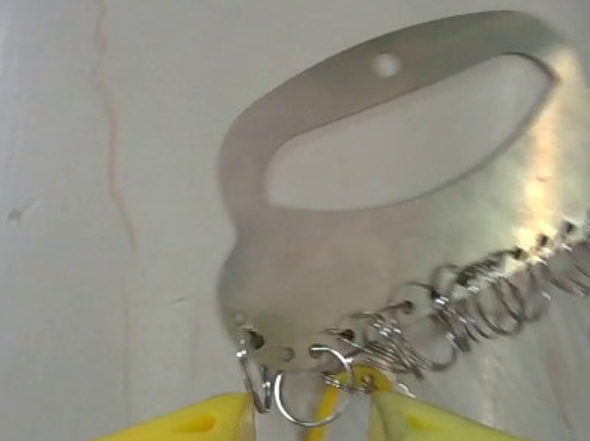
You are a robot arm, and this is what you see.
* **farthest of the point at <464, 87> and the point at <38, 291>:** the point at <464, 87>
* **the point at <252, 123> depth:** 0.173 m
* **the point at <527, 51> depth estimate:** 0.190 m
* **estimated depth of the point at <200, 171>:** 0.169 m
* **the point at <63, 75> z-depth:** 0.164 m
* **sensor-to-point at <334, 437> distance:** 0.173 m
